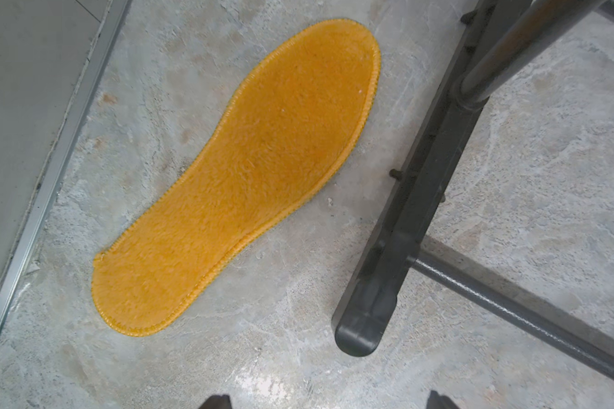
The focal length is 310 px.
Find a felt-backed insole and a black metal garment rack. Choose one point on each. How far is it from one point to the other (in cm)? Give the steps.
Felt-backed insole: pixel (281, 142), depth ≈ 19.7 cm
Black metal garment rack: pixel (514, 27), depth ≈ 12.2 cm
Offset across the image ≈ 10.7 cm
Depth offset = 19.7 − 12.2 = 7.5 cm
Straight-line distance = √(offset across the image² + depth offset²) = √(10.7² + 7.5²) = 13.1 cm
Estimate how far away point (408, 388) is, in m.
0.201
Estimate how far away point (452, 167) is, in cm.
18.3
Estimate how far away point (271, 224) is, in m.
0.196
